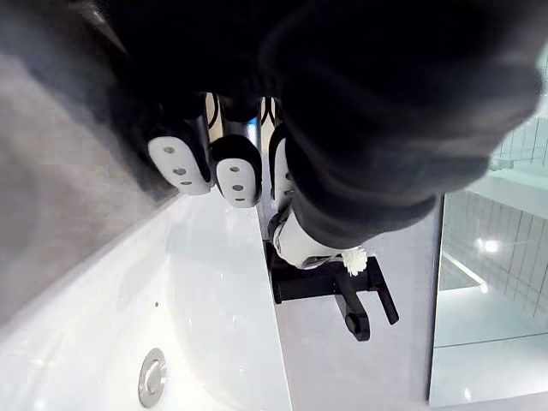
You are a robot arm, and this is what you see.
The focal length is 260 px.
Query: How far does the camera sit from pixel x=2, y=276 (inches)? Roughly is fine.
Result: That's 3 in.
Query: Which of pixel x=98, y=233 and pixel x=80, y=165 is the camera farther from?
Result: The more distant is pixel x=98, y=233.
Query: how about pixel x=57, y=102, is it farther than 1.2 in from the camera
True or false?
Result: True.
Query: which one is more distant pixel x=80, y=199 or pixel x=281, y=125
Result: The farther one is pixel x=80, y=199.
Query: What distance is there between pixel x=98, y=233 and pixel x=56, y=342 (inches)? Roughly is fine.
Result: Around 2 in.
